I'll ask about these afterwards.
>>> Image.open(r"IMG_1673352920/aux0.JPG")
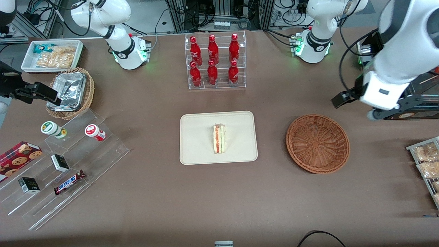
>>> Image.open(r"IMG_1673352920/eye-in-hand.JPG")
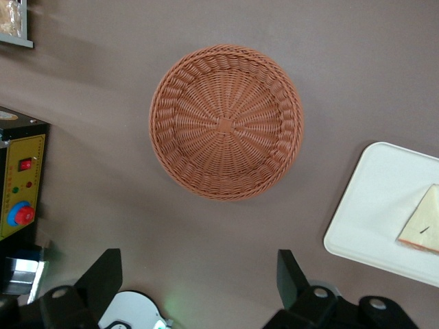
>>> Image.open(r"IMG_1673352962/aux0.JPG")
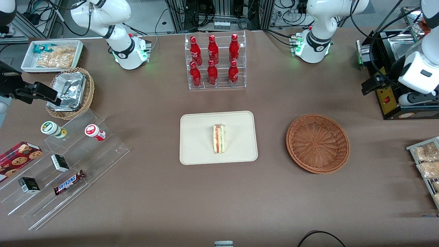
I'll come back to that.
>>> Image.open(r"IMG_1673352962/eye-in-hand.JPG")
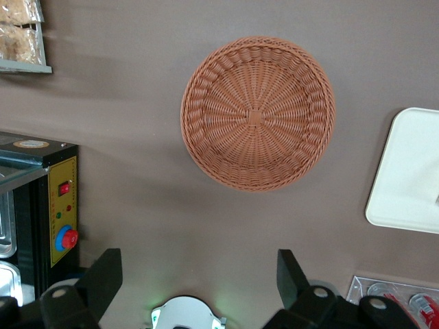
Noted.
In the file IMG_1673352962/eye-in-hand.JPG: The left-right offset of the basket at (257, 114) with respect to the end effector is 8.8 cm to the right.
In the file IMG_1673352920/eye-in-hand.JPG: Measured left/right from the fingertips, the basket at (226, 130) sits 2.5 cm to the right.
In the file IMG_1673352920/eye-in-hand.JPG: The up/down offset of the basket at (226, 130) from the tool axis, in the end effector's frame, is 6.4 cm up.
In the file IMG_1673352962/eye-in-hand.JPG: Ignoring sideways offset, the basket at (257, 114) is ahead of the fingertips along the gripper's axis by 39.7 cm.
